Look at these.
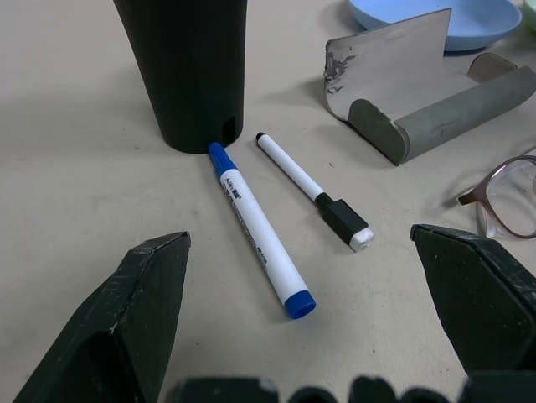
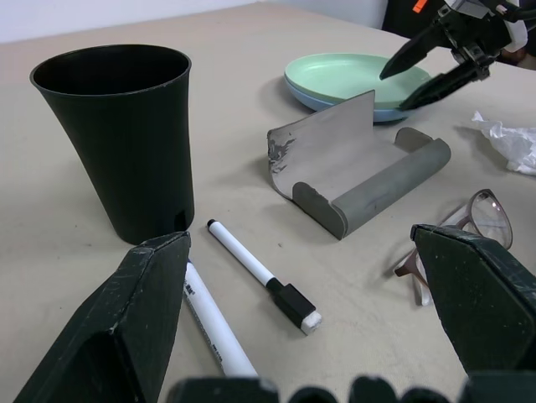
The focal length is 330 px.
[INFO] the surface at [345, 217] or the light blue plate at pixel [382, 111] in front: The surface at [345, 217]
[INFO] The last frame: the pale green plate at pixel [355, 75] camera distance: 19 in
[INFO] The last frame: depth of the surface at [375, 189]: 9 in
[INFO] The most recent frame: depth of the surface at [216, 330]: 6 in
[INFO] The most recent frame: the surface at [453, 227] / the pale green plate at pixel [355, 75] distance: 12 in
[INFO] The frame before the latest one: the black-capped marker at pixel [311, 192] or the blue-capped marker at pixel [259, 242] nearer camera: The blue-capped marker
